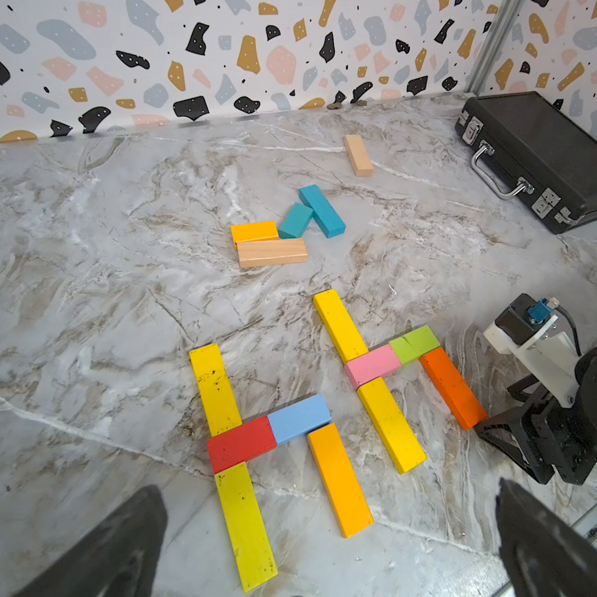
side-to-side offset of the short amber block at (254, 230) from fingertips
Just about 99 mm left.
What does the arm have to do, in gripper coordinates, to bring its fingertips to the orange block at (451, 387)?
Shift 140 mm right, 158 mm down and 241 mm forward.
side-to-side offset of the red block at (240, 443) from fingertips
Just about 83 mm left.
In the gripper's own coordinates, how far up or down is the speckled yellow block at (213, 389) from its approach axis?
Move 129 mm down.
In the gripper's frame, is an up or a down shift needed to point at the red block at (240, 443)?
In the end effector's frame, the vertical direction toward the red block at (240, 443) is down.
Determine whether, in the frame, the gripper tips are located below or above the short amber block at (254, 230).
The gripper tips appear below the short amber block at (254, 230) in the frame.
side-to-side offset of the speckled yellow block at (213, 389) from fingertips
Just about 116 mm left.
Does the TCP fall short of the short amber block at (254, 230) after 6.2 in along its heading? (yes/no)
yes
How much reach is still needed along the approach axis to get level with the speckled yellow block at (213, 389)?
About 204 mm, forward only.
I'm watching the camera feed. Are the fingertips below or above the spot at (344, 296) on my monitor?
In the 2D image, the fingertips are below the spot at (344, 296).
